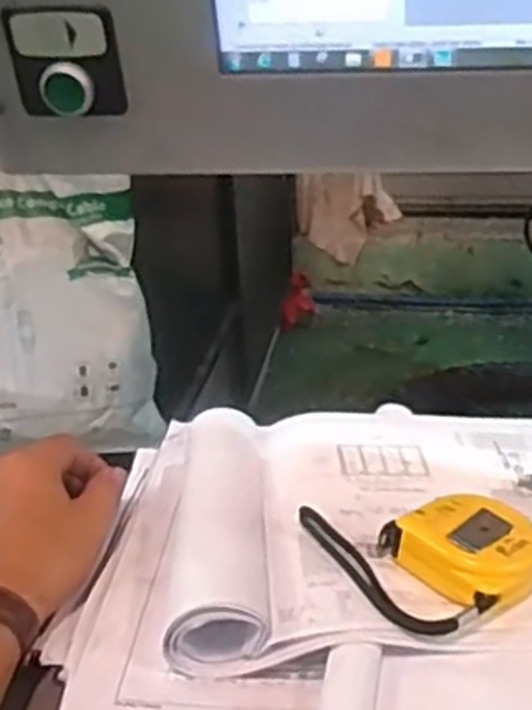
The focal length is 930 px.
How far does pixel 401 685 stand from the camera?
0.438m

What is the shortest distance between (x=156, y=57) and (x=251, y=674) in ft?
1.090

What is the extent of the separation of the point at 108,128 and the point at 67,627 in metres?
0.279

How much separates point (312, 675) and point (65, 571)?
15.2cm

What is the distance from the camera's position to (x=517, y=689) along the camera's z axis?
0.432 m

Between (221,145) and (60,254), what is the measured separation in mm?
296

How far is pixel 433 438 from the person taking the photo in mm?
620

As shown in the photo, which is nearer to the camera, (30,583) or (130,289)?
(30,583)

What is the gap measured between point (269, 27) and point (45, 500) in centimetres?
28.9

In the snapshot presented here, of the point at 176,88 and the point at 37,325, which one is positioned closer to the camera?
the point at 176,88

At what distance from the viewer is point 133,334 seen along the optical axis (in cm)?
82.7

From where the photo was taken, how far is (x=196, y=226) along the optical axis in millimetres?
2707

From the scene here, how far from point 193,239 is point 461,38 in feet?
7.368

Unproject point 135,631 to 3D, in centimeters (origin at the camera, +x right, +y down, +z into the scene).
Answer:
(-6.7, 14.4, 49.0)

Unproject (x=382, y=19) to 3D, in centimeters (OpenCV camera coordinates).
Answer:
(6.3, -18.0, 50.2)

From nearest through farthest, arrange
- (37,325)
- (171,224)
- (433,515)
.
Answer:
(433,515), (37,325), (171,224)

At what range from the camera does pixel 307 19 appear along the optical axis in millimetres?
510

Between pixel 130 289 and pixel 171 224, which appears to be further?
pixel 171 224

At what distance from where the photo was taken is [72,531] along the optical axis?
53.4cm

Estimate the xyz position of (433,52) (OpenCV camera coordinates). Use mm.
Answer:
(92, -165, 509)

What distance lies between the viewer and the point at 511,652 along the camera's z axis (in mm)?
452

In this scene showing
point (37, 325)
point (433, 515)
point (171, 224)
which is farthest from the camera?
point (171, 224)

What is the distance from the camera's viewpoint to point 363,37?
0.509 metres
